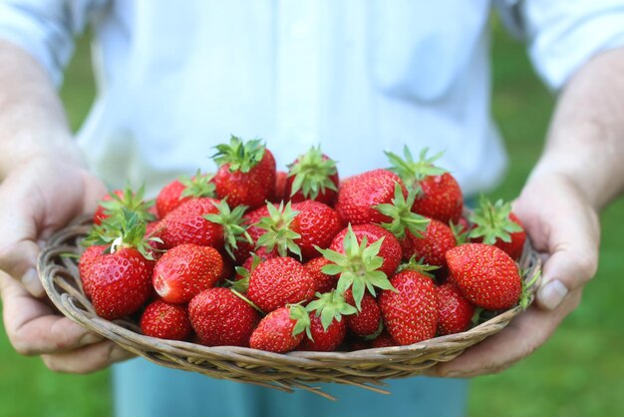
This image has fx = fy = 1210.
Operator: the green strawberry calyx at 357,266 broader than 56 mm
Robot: No.
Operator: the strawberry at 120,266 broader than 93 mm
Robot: No.
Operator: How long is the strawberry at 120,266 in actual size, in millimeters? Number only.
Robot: 69
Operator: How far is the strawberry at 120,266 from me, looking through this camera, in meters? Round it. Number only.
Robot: 0.75
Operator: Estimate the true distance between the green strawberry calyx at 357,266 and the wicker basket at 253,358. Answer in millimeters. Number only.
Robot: 87
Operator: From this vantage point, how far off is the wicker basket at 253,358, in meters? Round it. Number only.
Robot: 0.69
